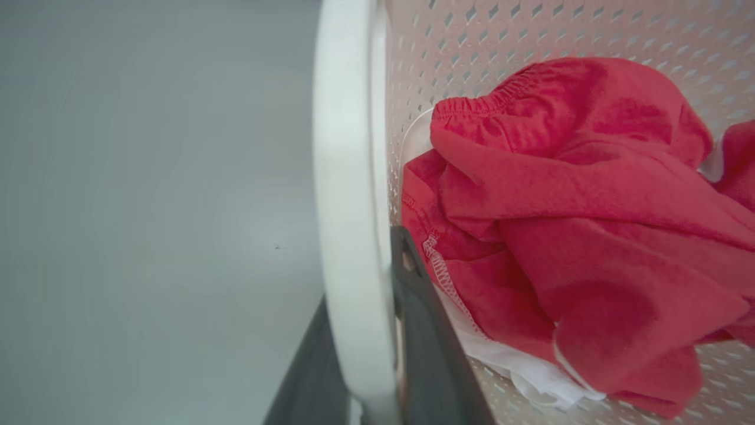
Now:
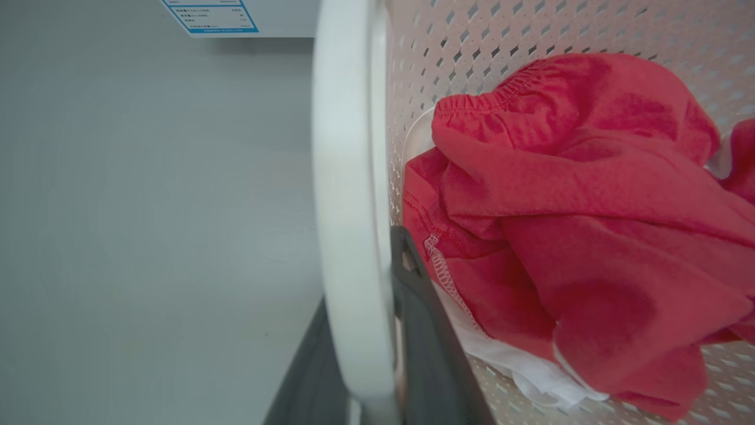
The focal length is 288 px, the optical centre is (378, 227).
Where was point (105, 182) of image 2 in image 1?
[145, 184]
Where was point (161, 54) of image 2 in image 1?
[197, 65]
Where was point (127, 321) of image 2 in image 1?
[165, 314]
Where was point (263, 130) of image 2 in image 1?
[291, 135]
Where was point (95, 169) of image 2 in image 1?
[136, 172]
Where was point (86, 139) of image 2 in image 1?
[127, 144]
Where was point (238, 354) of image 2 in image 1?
[267, 346]
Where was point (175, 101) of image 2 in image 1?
[210, 109]
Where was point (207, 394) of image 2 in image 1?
[238, 384]
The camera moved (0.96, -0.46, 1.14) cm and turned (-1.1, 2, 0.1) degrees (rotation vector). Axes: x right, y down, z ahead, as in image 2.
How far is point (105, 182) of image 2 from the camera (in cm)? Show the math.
Match in image 1: (145, 184)
Lens distortion: too large to triangulate
Depth by eye ≈ 20.7 cm
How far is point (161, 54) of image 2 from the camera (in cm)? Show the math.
Match in image 1: (197, 65)
Lens distortion: too large to triangulate
Depth by eye ≈ 21.7 cm
